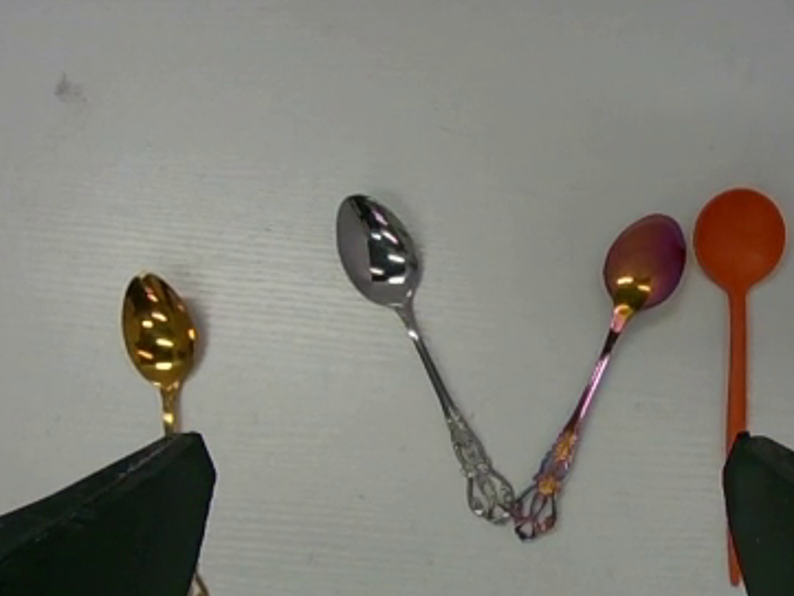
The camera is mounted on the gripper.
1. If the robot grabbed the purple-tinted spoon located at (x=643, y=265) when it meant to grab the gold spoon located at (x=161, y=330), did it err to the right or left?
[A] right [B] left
A
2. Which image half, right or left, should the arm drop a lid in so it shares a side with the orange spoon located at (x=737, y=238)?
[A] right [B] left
A
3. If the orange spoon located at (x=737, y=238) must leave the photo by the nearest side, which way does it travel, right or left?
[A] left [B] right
B
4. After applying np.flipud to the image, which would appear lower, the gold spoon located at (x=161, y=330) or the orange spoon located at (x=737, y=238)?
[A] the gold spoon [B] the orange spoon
B
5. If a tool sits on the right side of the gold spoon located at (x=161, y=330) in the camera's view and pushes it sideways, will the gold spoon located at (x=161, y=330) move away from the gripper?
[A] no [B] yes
B
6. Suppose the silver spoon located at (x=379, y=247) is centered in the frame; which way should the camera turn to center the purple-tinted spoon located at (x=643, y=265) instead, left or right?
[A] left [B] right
B
